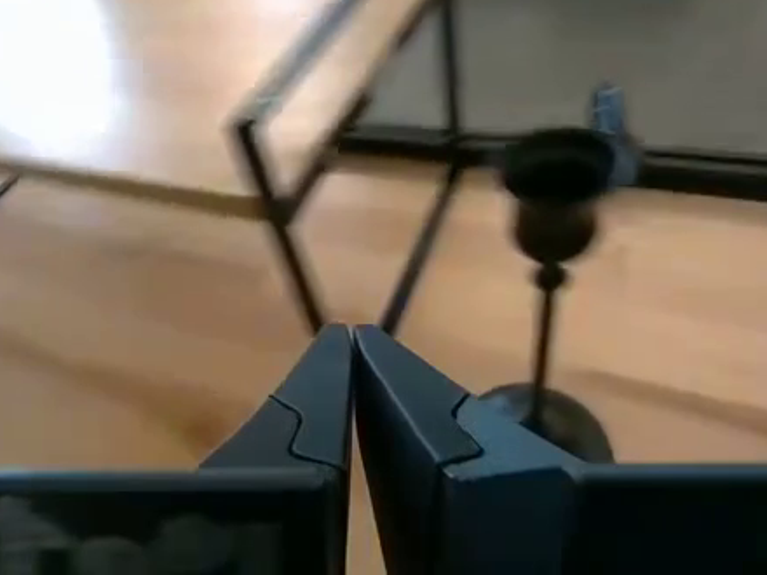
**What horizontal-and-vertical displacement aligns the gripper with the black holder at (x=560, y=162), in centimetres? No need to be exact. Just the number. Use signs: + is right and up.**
6, 3

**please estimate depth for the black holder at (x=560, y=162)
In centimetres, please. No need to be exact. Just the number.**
15

